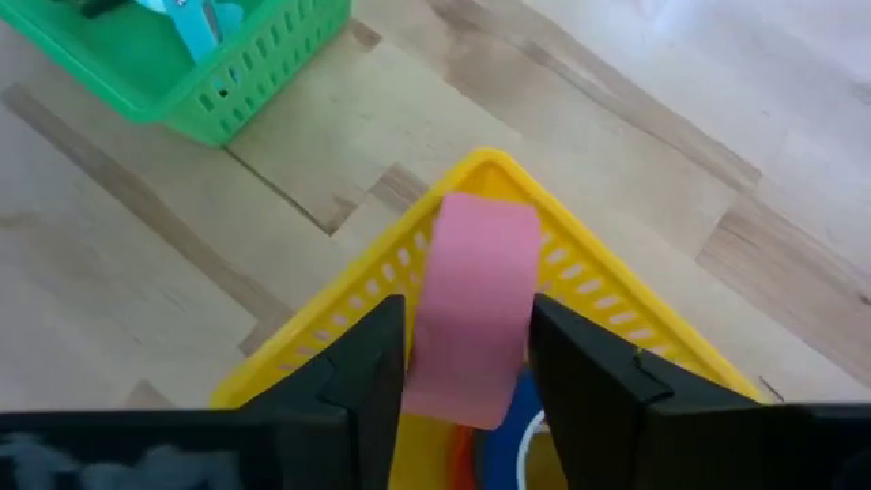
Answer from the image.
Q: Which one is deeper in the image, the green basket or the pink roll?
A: the green basket
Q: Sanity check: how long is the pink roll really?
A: 2.1 inches
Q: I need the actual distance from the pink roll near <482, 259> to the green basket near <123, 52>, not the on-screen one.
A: 8.0 inches
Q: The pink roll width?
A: 0.9 inches
